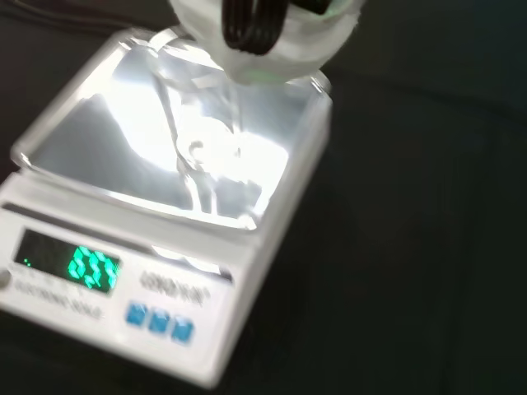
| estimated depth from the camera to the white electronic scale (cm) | 32.0 |
